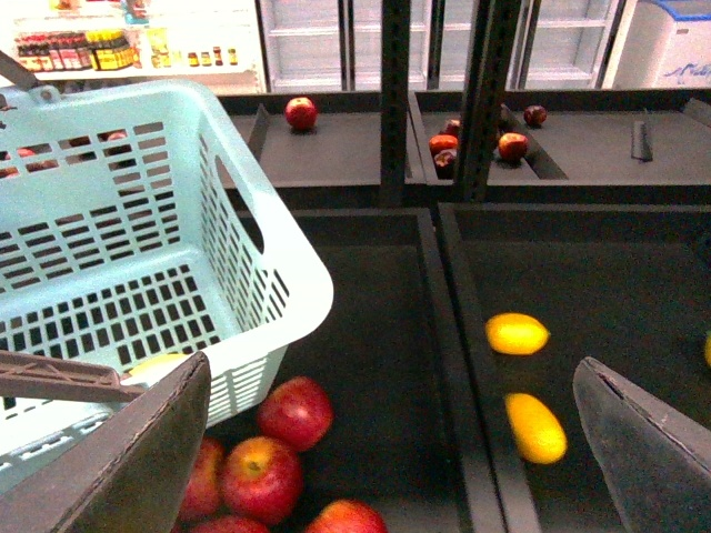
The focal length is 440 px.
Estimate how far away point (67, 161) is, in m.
0.40
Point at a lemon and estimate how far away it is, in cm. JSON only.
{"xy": [514, 333], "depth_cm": 61.0}
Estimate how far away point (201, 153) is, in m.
0.42
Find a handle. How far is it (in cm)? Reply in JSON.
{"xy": [28, 376], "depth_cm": 17.3}
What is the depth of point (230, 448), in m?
0.46
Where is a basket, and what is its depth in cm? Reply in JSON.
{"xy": [131, 263], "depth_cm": 48.6}
